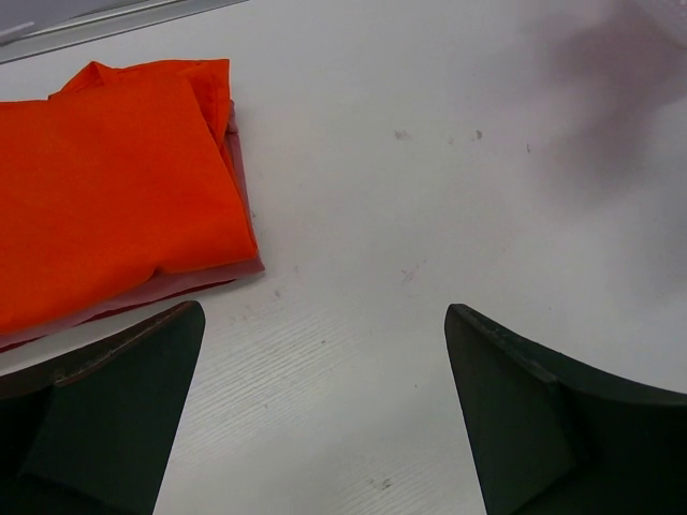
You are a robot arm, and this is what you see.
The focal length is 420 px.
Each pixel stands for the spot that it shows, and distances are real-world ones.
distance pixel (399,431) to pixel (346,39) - 0.457 m.
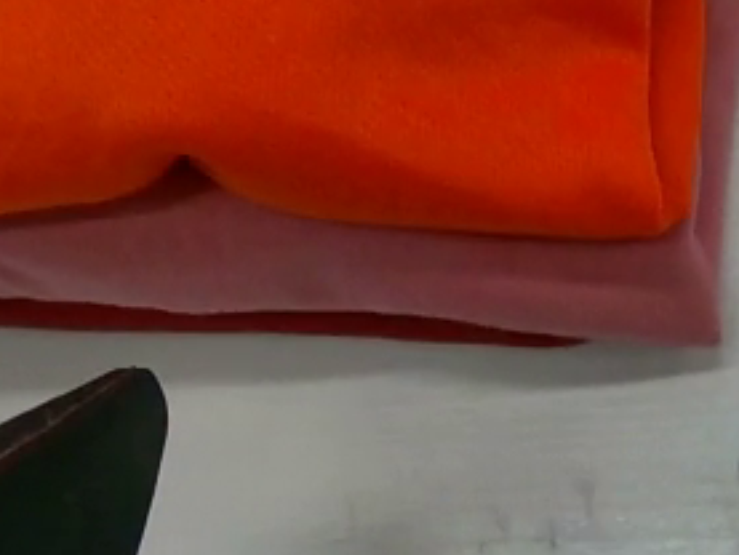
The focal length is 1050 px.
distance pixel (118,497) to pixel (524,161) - 0.075 m.
